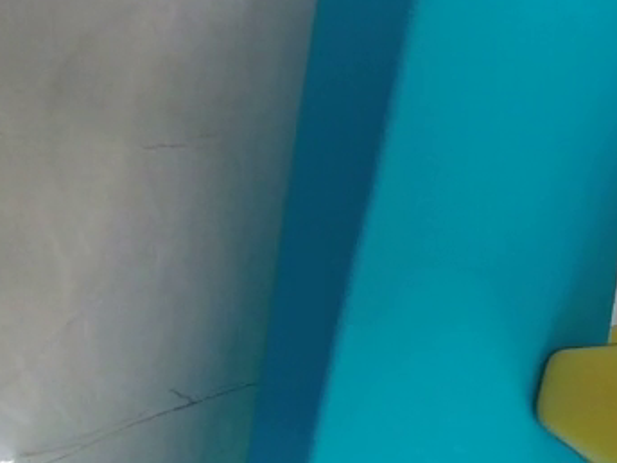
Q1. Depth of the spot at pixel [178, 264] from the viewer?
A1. 5.2 inches

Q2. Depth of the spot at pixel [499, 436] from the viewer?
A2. 5.8 inches

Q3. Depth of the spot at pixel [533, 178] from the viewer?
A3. 5.8 inches

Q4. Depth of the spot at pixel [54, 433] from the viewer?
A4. 4.7 inches

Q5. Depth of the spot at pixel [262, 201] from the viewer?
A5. 5.8 inches

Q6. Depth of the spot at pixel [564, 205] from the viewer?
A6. 6.0 inches

